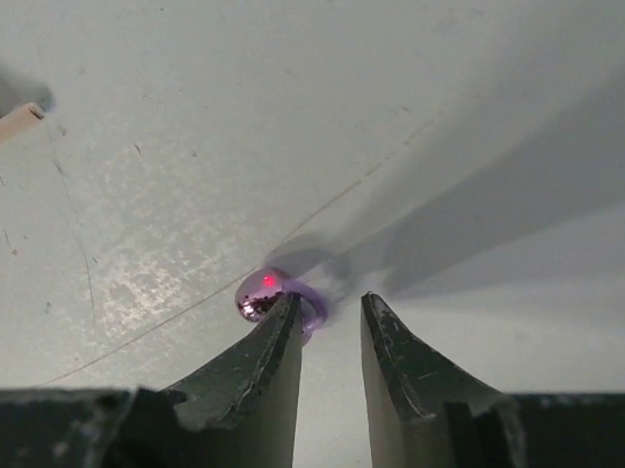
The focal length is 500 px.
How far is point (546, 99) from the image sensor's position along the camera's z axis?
0.111 m

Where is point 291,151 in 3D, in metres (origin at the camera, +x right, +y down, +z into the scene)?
(-0.006, -0.022, 0.137)

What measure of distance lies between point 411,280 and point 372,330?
3.8 centimetres

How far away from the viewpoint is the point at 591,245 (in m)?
0.123

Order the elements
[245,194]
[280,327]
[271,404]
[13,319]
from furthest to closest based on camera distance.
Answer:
[13,319], [245,194], [280,327], [271,404]

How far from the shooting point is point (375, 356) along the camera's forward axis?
0.346 feet

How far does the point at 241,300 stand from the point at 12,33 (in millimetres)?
103

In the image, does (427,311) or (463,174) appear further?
(427,311)

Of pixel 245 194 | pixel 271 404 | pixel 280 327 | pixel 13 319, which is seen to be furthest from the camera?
pixel 13 319

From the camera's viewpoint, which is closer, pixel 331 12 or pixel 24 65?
pixel 331 12

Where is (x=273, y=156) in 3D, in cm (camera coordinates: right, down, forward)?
(-1.1, -2.1, 14.0)

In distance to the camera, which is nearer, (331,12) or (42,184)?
(331,12)

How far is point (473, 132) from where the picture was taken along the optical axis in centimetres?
11.9

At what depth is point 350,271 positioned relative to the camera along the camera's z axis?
150 millimetres

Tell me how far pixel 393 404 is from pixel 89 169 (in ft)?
0.426

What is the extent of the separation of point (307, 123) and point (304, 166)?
0.040 feet

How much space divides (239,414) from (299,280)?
3.86 inches

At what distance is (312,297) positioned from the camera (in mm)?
160

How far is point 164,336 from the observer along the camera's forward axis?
0.193m

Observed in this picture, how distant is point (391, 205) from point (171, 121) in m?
0.067

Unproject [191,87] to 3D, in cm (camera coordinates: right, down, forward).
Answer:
(-3.2, -4.0, 13.7)

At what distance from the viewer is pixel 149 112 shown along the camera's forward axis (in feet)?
0.476

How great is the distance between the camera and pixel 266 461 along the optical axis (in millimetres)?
74
